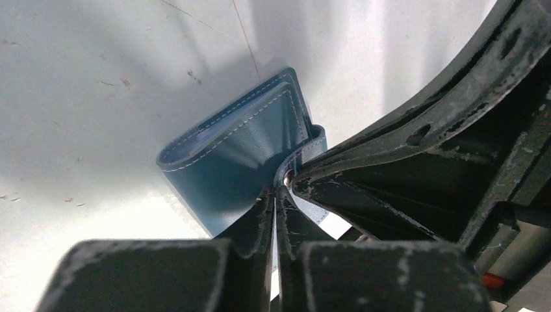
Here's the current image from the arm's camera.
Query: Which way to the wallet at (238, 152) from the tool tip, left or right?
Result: left
